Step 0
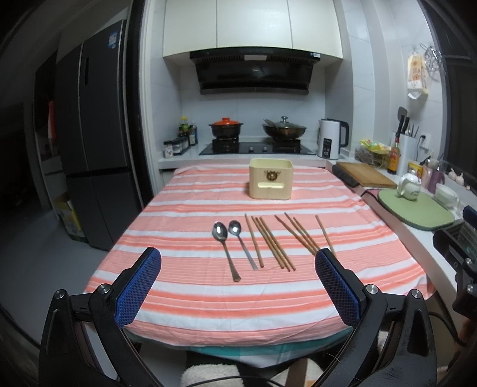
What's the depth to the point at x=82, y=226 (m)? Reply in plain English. Depth: 1.295 meters.
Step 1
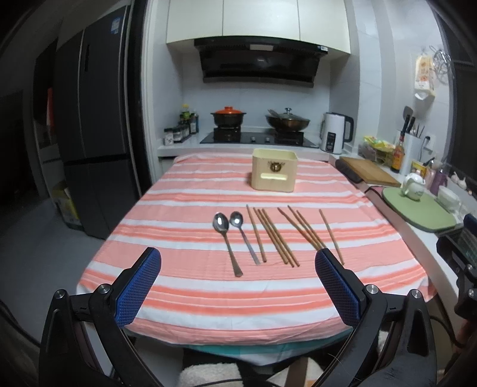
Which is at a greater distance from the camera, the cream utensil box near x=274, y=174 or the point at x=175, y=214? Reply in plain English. Farther: the cream utensil box near x=274, y=174
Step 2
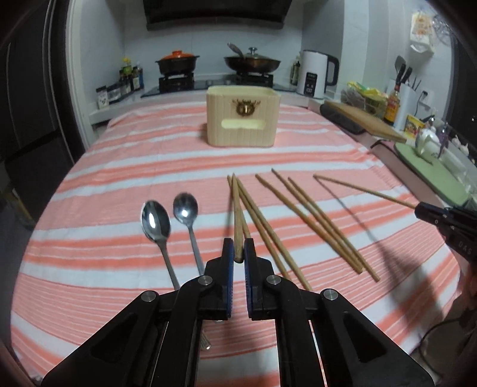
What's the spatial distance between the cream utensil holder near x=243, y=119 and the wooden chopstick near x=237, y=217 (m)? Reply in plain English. 0.228 meters or so.
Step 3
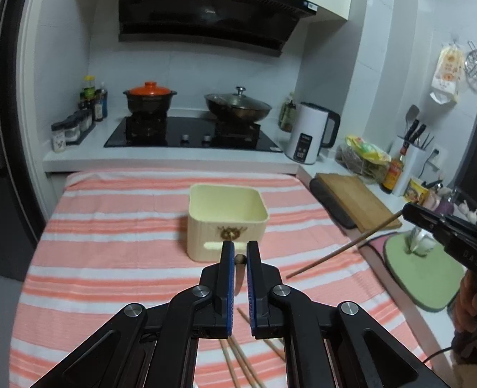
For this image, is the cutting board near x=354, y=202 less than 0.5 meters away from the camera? nope
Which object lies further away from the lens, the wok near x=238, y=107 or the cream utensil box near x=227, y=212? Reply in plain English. It would be the wok.
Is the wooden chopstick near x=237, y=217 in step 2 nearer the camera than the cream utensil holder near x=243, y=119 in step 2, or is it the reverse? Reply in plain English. The wooden chopstick is in front.
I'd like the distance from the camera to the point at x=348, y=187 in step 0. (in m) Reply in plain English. 0.737 meters or so.
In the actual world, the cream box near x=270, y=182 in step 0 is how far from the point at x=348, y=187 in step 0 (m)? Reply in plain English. My estimate is 0.400 meters.
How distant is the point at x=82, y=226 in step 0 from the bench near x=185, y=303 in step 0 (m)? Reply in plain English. About 1.703 meters, straight-line.
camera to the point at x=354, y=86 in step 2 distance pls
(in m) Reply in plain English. 0.705 meters.
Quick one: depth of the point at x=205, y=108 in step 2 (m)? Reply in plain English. The point at x=205, y=108 in step 2 sits about 0.632 meters away.
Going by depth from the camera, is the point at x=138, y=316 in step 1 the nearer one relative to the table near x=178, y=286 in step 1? yep
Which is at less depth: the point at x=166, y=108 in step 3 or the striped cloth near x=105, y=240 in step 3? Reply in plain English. That would be the striped cloth near x=105, y=240 in step 3.
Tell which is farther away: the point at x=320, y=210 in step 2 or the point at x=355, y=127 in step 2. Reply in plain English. That's the point at x=355, y=127 in step 2.
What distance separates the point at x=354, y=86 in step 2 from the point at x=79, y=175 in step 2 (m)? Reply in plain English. That's roughly 1.210 meters.
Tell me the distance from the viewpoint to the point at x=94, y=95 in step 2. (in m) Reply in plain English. I'd estimate 0.573 meters.
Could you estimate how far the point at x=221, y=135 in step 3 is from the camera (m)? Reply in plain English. It's about 0.980 meters away.
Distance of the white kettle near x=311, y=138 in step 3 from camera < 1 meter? yep
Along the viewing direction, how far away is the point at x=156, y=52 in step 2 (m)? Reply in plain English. It's about 0.862 meters away.
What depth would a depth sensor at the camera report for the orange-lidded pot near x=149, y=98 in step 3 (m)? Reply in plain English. 0.794 meters.
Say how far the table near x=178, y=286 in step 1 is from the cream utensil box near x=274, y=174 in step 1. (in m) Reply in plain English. ~0.473 meters
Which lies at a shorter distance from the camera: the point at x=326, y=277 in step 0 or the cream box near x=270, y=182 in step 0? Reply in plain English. Should be the point at x=326, y=277 in step 0.
